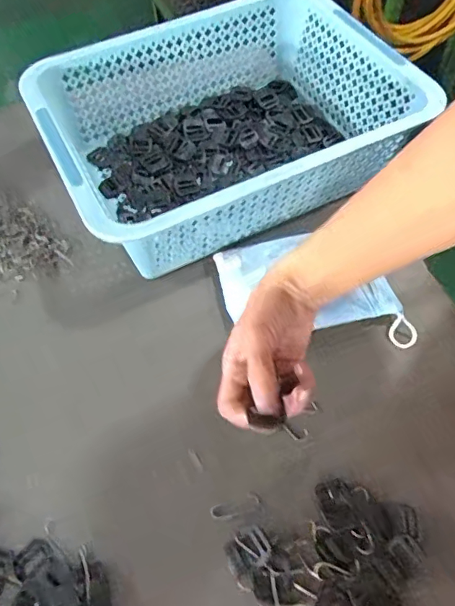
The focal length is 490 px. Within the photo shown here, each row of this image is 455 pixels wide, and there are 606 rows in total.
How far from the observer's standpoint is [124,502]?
1.383 feet

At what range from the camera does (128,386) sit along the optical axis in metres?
0.480

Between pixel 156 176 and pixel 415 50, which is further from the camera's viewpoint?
pixel 415 50

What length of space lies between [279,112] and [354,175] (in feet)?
0.572

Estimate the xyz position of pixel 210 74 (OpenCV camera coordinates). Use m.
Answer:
(-0.023, -0.308, 0.655)

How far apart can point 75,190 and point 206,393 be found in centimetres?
22.8

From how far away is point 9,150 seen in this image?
64.1 centimetres

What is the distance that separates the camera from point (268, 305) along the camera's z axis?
38.0 centimetres

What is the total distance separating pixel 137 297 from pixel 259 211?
0.159 meters

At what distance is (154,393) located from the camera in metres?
0.480

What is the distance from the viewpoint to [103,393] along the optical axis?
1.558 feet

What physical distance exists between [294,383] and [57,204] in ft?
1.223

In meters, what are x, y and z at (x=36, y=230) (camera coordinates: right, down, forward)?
(-0.226, -0.086, 0.569)

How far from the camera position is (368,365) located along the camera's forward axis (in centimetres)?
48.6

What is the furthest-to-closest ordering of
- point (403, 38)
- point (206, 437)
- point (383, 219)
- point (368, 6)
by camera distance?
point (403, 38) > point (368, 6) > point (206, 437) > point (383, 219)

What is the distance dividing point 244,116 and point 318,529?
1.653 feet

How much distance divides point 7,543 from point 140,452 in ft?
0.423

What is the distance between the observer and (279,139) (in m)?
0.635

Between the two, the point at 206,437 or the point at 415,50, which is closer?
the point at 206,437

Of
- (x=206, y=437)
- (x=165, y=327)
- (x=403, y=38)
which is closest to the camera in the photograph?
(x=206, y=437)

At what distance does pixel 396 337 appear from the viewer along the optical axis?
49.4cm

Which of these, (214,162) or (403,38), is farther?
(403,38)

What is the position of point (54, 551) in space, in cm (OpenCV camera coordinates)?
(-14.2, 20.3, 39.5)
